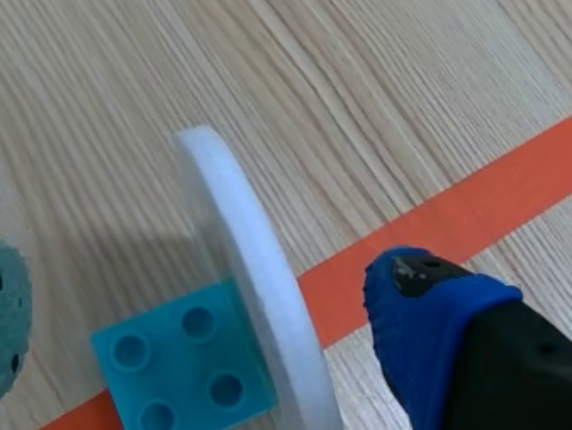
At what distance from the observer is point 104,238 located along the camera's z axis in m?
0.186

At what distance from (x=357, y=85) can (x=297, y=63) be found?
0.066 ft

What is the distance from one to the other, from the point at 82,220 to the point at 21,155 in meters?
0.027

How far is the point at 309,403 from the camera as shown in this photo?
0.364ft

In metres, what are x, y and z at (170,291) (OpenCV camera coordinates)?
(-0.032, 0.021, 0.184)

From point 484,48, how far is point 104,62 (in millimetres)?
123

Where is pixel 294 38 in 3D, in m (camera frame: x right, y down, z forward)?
(0.003, -0.056, 0.216)

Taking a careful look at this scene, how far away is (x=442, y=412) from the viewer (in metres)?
0.113

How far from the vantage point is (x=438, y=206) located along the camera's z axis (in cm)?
20.4

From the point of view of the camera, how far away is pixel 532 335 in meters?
0.097

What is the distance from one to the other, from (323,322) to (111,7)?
0.387ft

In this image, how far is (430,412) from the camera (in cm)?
11.3

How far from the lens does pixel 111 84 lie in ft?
0.662

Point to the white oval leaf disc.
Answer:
[253,294]

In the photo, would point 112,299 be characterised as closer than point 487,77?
Yes

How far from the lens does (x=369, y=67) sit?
0.709ft

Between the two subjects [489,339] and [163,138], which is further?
[163,138]

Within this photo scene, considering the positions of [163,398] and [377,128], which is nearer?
[163,398]
